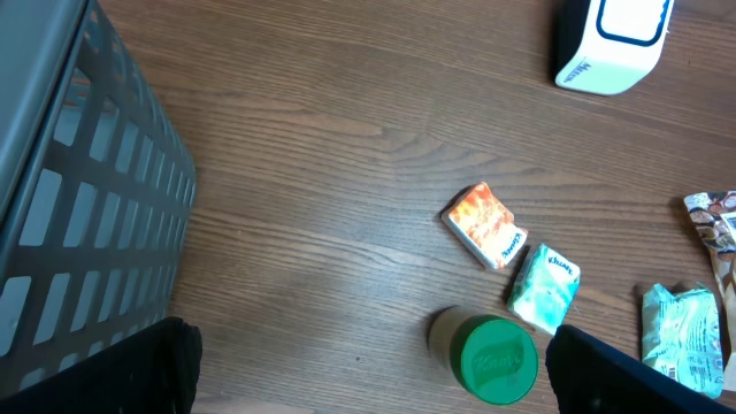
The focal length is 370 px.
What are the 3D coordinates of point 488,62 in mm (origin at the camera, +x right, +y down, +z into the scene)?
(135, -166, 424)

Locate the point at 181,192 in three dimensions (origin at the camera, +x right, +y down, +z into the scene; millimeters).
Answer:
(-149, -12, 294)

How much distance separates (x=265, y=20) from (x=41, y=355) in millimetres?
363

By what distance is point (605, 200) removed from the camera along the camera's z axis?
0.419m

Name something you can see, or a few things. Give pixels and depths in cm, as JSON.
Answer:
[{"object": "basket", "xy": [69, 207], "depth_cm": 13.9}]

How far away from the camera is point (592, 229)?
412 mm

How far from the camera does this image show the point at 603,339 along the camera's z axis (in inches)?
15.57

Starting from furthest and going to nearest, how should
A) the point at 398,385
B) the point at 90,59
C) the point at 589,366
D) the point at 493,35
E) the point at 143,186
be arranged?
the point at 493,35 > the point at 398,385 > the point at 143,186 > the point at 90,59 > the point at 589,366

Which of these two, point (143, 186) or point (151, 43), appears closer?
point (143, 186)

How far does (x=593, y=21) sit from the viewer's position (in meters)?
0.369

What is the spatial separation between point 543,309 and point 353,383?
0.642ft

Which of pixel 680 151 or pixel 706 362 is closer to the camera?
pixel 706 362

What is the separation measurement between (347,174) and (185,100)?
17.7cm

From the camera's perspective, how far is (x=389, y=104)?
40.0 centimetres

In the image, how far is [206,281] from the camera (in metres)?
0.349

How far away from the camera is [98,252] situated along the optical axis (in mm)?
168

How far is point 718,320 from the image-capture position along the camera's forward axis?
38.4cm

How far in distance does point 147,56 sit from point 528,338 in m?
0.440
